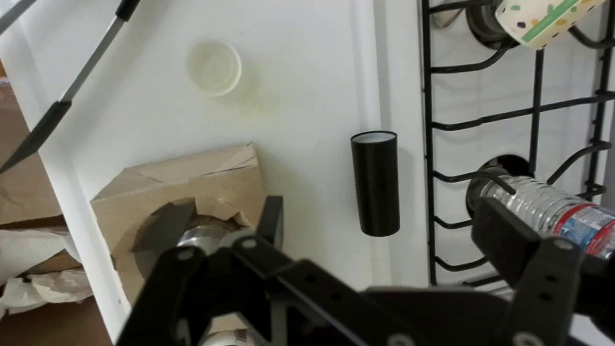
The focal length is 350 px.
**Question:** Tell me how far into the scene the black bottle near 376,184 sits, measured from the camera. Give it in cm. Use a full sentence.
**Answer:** From the viewpoint of this photo, the black bottle near 376,184 is 31.1 cm away.

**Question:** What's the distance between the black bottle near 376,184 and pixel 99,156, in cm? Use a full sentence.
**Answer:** The direct distance between the black bottle near 376,184 and pixel 99,156 works out to 23.3 cm.

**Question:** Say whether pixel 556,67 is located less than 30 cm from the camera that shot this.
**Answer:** no

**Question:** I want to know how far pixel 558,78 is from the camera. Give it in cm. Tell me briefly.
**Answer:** By my estimate, pixel 558,78 is 41.8 cm from the camera.

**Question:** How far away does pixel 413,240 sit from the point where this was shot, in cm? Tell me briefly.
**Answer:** In camera coordinates, pixel 413,240 has a depth of 42.4 cm.

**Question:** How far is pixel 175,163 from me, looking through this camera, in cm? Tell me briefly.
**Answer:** Measured from the camera, pixel 175,163 is 29.5 cm away.

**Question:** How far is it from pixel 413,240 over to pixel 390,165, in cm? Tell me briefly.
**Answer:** The estimated distance from pixel 390,165 to pixel 413,240 is 15.5 cm.

